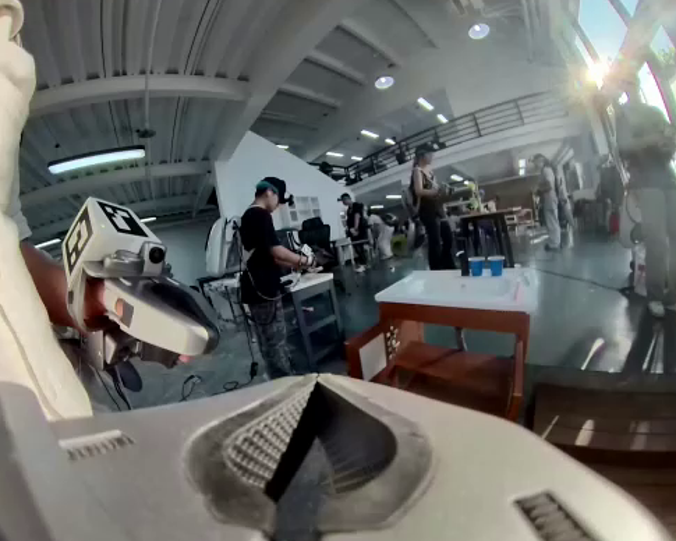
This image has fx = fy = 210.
What's the camera depth reading for pixel (482,144), in centimetres? No need to be exact.
457 centimeters.
Estimate depth: pixel (371,360). Report lengths in centimetres. No need to be exact.
84 centimeters.
I'd like the distance from the camera to pixel (273,85). Report lengths in centimetres. No need to be exact.
155 centimeters.
Estimate the distance from the camera to pixel (289,233). Report lengths in centimetres. No need to be exact.
310 centimeters.
